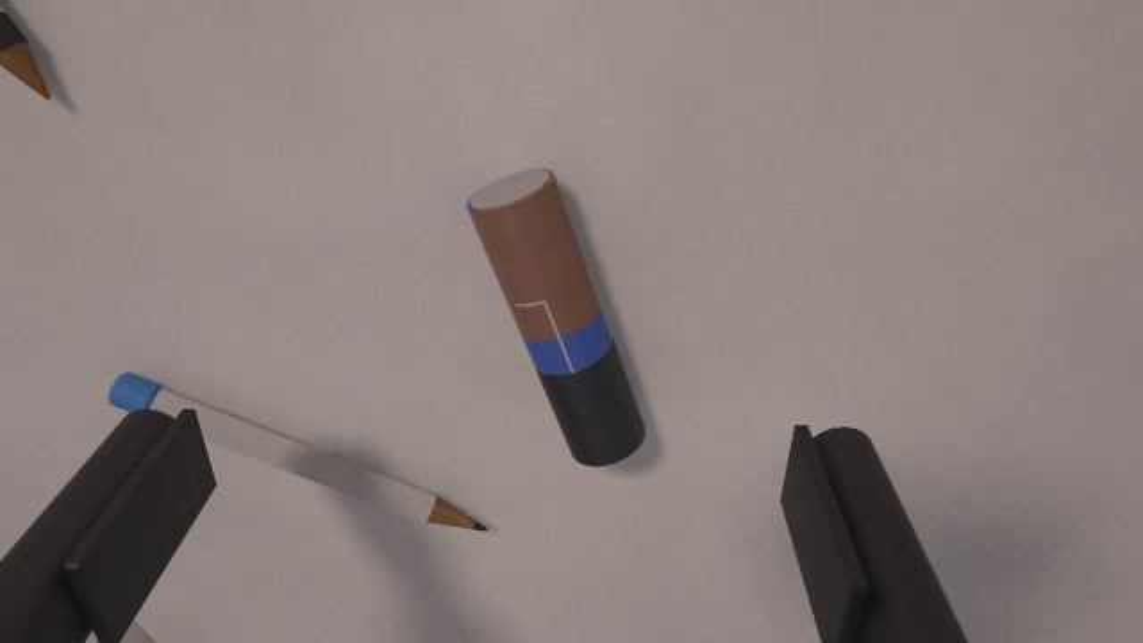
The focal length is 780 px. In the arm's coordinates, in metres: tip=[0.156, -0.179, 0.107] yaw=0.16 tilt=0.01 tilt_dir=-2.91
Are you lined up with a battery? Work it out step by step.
Battery: at (558, 315)
Where the gripper would land: (515, 343)
Offset right in the image ≈ 0.011 m
Offset up in the image ≈ 0.017 m
Image right, in the arm's axes = (cos(yaw), sin(yaw)) = (cos(0.16), sin(0.16)) = (0.987, 0.159)
Image up, in the arm's axes = (-sin(yaw), cos(yaw)) = (-0.159, 0.987)
Move = offset right * image right + offset up * image up = 0.011 * (0.987, 0.159) + 0.017 * (-0.159, 0.987) = (0.008, 0.019) m
Goal = tip + move = (0.156, -0.179) + (0.008, 0.019) = (0.164, -0.160) m
Distance to move = sqrt(0.008^2 + 0.019^2) = 0.021 m
Lined up (within 0.02 m)? 0.021 >= 0.02, so no
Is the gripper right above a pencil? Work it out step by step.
Pencil: at (292, 454)
Where the gripper would land: (515, 343)
Offset right in the image ≈ -0.054 m
Offset up in the image ≈ -0.030 m
Image right, in the arm's axes = (cos(yaw), sin(yaw)) = (cos(0.16), sin(0.16)) = (0.987, 0.159)
Image up, in the arm's axes = (-sin(yaw), cos(yaw)) = (-0.159, 0.987)
Move = offset right * image right + offset up * image up = -0.054 * (0.987, 0.159) + (-0.030) * (-0.159, 0.987) = (-0.049, -0.038) m
Goal = tip + move = (0.156, -0.179) + (-0.049, -0.038) = (0.107, -0.217) m
Distance to move = sqrt((-0.049)^2 + (-0.038)^2) = 0.062 m
Lined up (within 0.02 m)? 0.062 >= 0.02, so no
